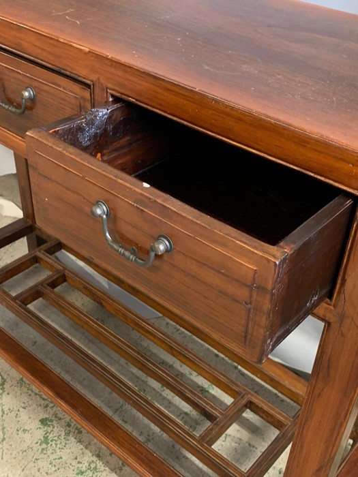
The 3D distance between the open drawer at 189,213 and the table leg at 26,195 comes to 0.87 meters.
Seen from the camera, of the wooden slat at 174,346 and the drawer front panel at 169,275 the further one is the wooden slat.
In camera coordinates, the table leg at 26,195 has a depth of 1.83 meters.
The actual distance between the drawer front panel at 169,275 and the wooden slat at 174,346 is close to 0.56 meters.
